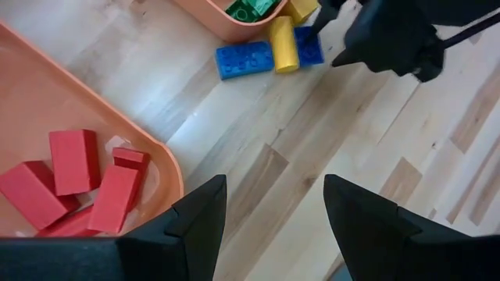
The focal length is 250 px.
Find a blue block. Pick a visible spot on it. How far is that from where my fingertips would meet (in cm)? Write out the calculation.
Where the fingertips would meet: at (275, 187), depth ~ 11.0 cm
Blue block: at (242, 59), depth ~ 29.3 cm
Ahead = object depth - fingertip depth = 29.3 - 11.0 = 18.3 cm
Right of the fingertips ~ -2.1 cm
Down from the fingertips ~ -11.5 cm
Straight-line distance = sqrt(ahead**2 + right**2 + down**2) = sqrt(18.3**2 + (-2.1)**2 + (-11.5)**2) = 21.7 cm
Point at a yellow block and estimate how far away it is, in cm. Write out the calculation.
Pixel: (282, 38)
Opposite edges: (279, 16), (287, 71)
Size in the image = sqrt((287 - 279)**2 + (71 - 16)**2) = 56 px
Real size ~ 6.5 cm
Distance = focal length * real size / size in the image = 250 * 6.5 / 56 = 29.0 cm
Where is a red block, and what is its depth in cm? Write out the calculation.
Pixel: (26, 182)
Opposite edges: (13, 168), (59, 218)
Size in the image = sqrt((59 - 13)**2 + (218 - 168)**2) = 68 px
Real size ~ 6.1 cm
Distance = focal length * real size / size in the image = 250 * 6.1 / 68 = 22.4 cm
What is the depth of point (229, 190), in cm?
30.4
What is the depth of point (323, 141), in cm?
33.5
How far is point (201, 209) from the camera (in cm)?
7.1
